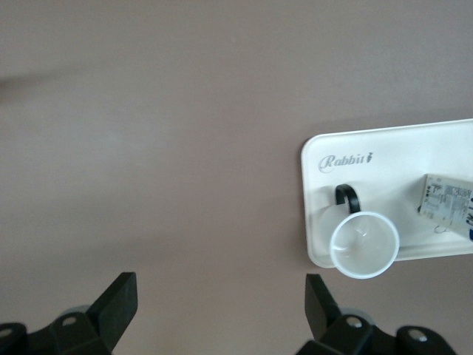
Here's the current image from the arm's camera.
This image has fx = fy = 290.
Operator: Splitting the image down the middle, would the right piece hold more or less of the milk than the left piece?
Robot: more
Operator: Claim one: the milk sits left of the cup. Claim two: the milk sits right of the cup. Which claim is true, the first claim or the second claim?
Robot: the second claim
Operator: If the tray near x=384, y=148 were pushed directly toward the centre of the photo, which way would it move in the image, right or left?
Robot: left
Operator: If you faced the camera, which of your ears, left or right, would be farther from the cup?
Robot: right
